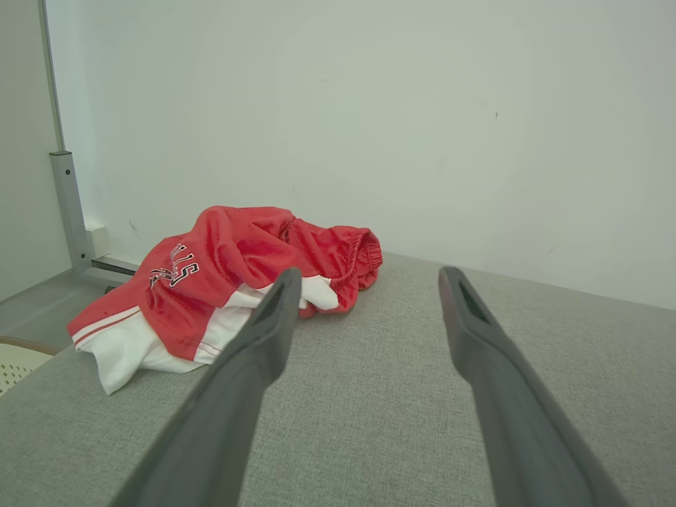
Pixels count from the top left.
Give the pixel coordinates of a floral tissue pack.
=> This image doesn't seem to have a floral tissue pack in it.
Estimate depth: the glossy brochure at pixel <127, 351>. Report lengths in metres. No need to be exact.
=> I'd need a view that shows the glossy brochure, and this one doesn't.
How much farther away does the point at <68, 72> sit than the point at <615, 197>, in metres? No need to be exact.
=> about 0.20 metres
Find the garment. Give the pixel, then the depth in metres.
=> <224, 274>, 0.30 metres
